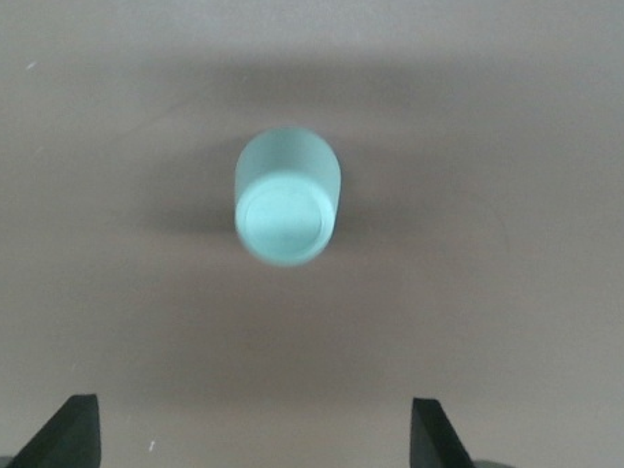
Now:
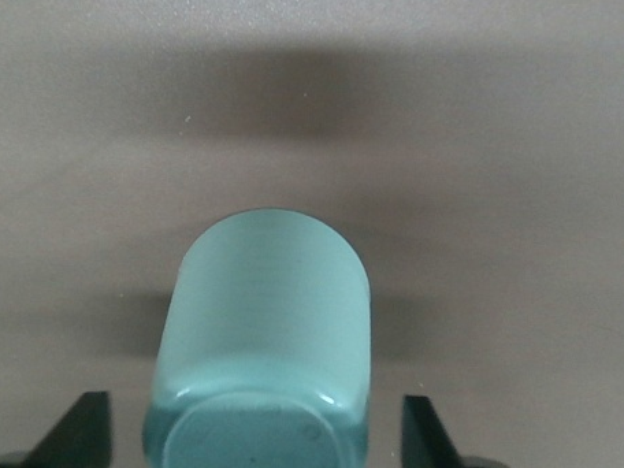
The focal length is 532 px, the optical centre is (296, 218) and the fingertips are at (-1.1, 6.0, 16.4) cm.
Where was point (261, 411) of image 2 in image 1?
[287, 196]
